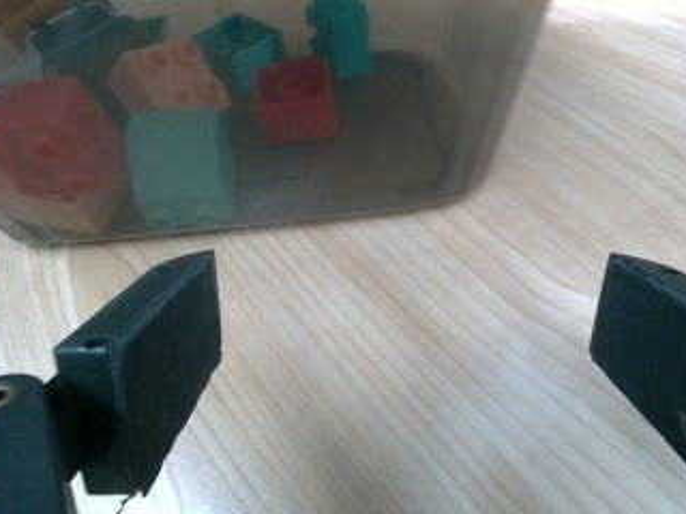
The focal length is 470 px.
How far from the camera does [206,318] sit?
88 mm

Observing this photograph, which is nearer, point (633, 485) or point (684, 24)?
point (633, 485)

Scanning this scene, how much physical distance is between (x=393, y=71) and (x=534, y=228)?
3.35 inches

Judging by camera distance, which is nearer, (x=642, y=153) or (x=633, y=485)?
(x=633, y=485)

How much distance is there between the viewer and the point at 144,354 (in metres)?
0.067

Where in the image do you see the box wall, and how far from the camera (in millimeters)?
(485, 97), 140 millimeters

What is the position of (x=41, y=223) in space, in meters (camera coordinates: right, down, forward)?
(-0.108, -0.012, 0.171)

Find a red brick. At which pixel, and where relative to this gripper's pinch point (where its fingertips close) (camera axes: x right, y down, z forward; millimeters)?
(296, 97), offset (-26, -52, 22)

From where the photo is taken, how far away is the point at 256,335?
0.154 metres

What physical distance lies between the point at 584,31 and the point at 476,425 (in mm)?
245

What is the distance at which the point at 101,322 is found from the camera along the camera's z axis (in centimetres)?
6.8

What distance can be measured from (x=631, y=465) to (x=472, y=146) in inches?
4.14

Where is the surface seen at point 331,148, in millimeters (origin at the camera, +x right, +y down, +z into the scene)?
(-4, -35, 151)

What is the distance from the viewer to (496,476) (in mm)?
122

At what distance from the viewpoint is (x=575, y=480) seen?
12.0 cm

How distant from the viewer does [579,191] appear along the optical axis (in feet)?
0.604

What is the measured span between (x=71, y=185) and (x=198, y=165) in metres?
0.043

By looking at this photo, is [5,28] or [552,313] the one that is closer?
[5,28]

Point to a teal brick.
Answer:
(179,161)

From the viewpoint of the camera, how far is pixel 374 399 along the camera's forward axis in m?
0.137
